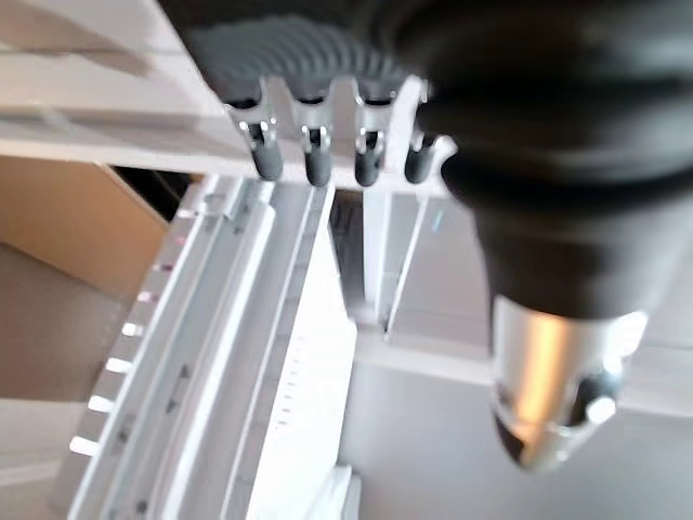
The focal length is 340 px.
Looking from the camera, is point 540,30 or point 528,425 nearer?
point 540,30

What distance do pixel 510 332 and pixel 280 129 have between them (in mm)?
132

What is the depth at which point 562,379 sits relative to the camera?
7.0 centimetres

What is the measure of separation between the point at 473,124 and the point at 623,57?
1.9 centimetres

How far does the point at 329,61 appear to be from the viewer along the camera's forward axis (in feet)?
0.214

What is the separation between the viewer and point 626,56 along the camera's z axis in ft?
0.128

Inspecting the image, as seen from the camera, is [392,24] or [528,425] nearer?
[392,24]

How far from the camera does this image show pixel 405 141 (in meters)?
0.159

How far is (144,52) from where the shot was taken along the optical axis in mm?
151

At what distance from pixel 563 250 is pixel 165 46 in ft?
0.577

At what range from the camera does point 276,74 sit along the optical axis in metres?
0.074

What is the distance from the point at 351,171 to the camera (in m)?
0.172

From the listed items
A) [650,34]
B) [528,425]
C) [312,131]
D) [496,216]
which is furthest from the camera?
[312,131]

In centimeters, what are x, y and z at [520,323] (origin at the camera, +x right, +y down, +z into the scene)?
(3.3, 0.9, 6.8)

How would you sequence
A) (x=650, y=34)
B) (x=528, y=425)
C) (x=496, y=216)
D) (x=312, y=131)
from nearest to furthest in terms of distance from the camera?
(x=650, y=34) → (x=496, y=216) → (x=528, y=425) → (x=312, y=131)

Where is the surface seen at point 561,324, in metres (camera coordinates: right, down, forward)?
(0.038, 0.008, 0.063)

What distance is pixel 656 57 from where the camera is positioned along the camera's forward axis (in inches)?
1.52

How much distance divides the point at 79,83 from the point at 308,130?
0.452ft

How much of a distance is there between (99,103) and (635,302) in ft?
0.814

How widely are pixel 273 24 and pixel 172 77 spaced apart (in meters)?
0.138

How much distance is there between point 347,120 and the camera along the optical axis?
0.148m

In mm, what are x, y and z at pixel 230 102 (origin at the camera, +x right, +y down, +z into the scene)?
(-36, -52, 100)
